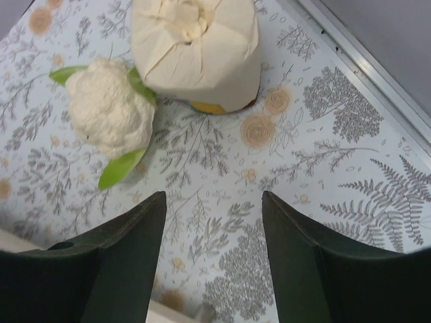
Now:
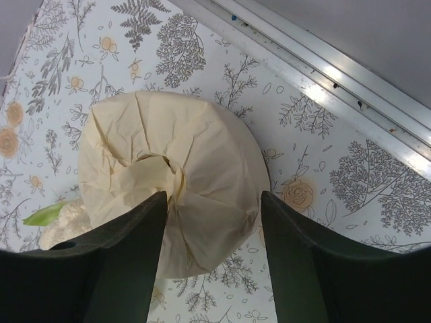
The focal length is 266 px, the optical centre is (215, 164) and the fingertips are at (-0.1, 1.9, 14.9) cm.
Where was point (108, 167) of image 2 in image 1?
[159, 1]
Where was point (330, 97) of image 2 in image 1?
[317, 36]
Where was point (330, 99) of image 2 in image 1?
[317, 37]
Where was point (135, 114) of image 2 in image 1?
out of view
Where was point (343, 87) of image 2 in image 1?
[329, 33]
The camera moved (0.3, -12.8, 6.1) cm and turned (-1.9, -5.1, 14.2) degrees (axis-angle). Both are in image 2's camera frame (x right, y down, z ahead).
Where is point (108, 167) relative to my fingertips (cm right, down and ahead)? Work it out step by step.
Same point in image 1: (159, 1)
Lens distortion: small
Without the rotation = (159, 1) rotated by (1.9, 5.1, -14.2) degrees = (143, 8)
Parallax in y = 8 − 167 = -159 px
Pixels from centre = 8 − 164 = -156 px
Depth = (focal length × move down − pixels from centre × move ahead) / parallax = (266 × (-12.8) − (-156) × 6.1) / (-159) = (-3404.8 − (-951.6)) / (-159) = -2453.2 / (-159) = 15.4 cm
Right of the camera = (x − centre x) × depth / focal length = (108 − 215) × 15.4 / 266 = -6.2 cm
Down from the camera = (y − centre y) × depth / focal length = (167 − 164) × 15.4 / 266 = 0.2 cm
Offset = (right, down, depth) − fingertips = (-6.2, 0.2, 15.4) − (-0.1, 1.9, 14.9) = (-6.1, -1.7, 0.5) cm
Between the fingers? no
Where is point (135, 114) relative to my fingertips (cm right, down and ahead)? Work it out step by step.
Same point in image 1: out of view, so can't triangulate
Estimated depth ≈ 14.6 cm
Right of the camera = (x − centre x) × depth / focal length = (135 − 215) × 14.6 / 266 = -4.4 cm
Down from the camera = (y − centre y) × depth / focal length = (114 − 164) × 14.6 / 266 = -2.7 cm
Offset = (right, down, depth) − fingertips = (-4.4, -2.7, 14.6) − (-0.1, 1.9, 14.9) = (-4.3, -4.6, -0.3) cm
Between the fingers? no
